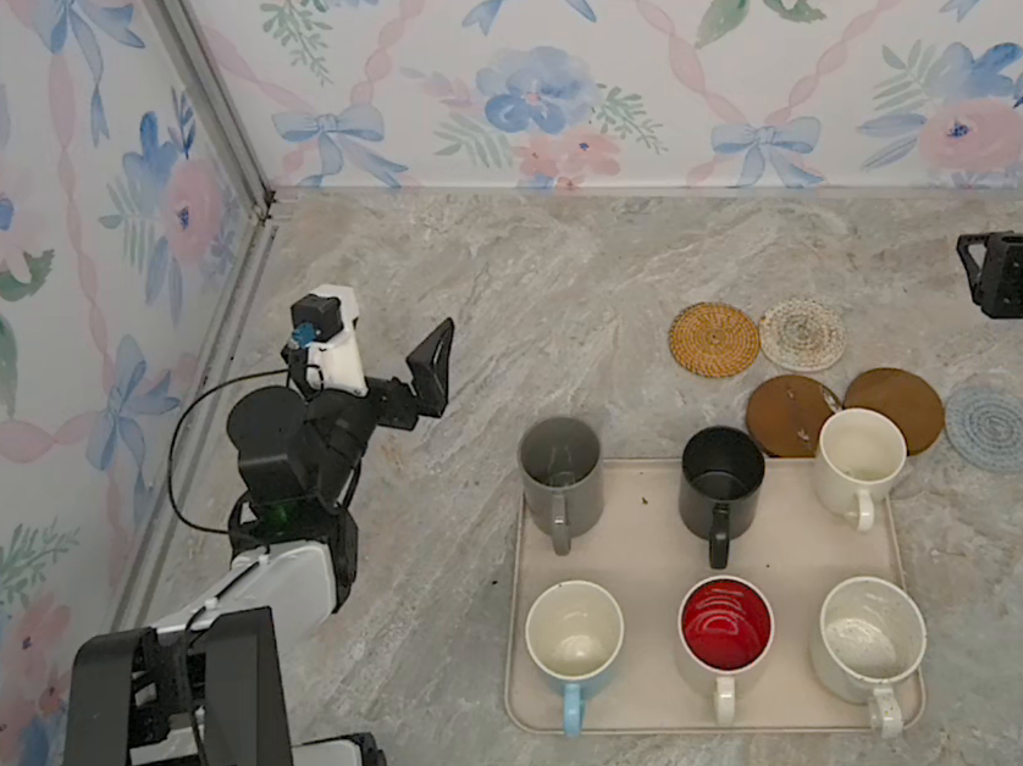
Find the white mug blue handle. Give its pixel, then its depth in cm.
(574, 632), 84.7 cm
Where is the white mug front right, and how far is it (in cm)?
(871, 632), 85.2 cm
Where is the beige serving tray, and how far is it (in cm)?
(797, 549), 92.5 cm
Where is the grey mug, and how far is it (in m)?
(560, 456), 0.878 m
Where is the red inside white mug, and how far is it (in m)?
(726, 622), 0.853 m
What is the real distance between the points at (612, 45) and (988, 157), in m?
0.530
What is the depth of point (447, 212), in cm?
120.9
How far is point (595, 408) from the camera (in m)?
1.026
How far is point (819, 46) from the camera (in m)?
1.096
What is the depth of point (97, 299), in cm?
90.1
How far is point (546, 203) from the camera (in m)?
1.228
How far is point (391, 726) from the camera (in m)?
0.815
